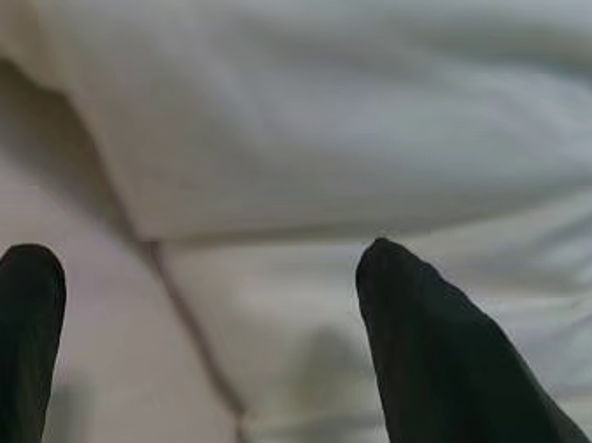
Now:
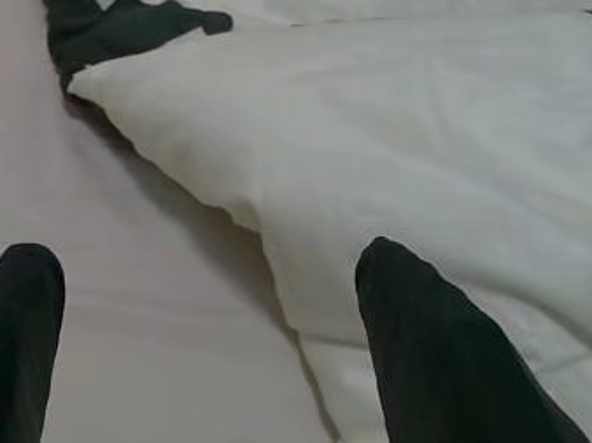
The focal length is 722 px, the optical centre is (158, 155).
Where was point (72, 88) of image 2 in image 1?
out of view
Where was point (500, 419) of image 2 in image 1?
on the gripper
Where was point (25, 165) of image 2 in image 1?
out of view
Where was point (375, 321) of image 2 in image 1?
on the gripper
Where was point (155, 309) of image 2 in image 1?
out of view
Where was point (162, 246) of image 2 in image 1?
out of view
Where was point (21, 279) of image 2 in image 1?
on the gripper
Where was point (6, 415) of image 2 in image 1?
on the gripper
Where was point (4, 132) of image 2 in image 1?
out of view
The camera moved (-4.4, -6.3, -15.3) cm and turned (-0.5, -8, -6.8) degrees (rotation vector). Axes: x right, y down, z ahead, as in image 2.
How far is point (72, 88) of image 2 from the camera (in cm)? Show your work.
In image 1: out of view, so can't triangulate
Depth ≈ 44.8 cm
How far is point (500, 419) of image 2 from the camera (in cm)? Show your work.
In image 1: it moves with the camera, so can't triangulate
Depth ≈ 7.0 cm
